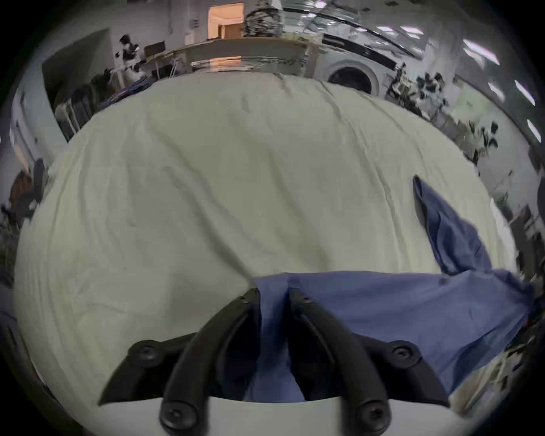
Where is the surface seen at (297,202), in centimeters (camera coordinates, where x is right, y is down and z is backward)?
(2.2, -1.4, -14.2)

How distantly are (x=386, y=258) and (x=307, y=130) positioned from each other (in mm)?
192

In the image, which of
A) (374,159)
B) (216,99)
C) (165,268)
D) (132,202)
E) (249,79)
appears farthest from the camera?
(249,79)

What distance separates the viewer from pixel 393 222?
0.141m

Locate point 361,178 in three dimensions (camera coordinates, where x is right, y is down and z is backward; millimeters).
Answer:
(103, -47, -167)

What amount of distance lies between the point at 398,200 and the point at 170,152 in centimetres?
28.7

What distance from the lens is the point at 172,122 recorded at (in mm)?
202

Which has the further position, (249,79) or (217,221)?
(249,79)

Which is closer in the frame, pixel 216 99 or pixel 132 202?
pixel 132 202

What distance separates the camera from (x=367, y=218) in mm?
140

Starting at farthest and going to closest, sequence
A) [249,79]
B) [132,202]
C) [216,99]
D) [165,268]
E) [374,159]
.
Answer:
[249,79]
[216,99]
[374,159]
[132,202]
[165,268]

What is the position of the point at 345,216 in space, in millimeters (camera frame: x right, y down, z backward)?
(66, -2, -139)

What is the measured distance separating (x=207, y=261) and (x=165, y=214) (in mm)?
61

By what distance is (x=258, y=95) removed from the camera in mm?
272

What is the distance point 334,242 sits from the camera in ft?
0.412

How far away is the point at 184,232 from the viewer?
11.9 centimetres

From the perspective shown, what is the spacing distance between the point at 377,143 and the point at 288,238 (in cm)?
23.8

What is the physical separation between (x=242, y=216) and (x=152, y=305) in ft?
0.337

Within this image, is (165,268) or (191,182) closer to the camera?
(165,268)

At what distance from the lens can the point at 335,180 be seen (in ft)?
0.525

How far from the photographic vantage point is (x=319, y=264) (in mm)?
116

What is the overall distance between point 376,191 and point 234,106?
25.9 centimetres

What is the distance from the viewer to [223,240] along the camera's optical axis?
11.9cm
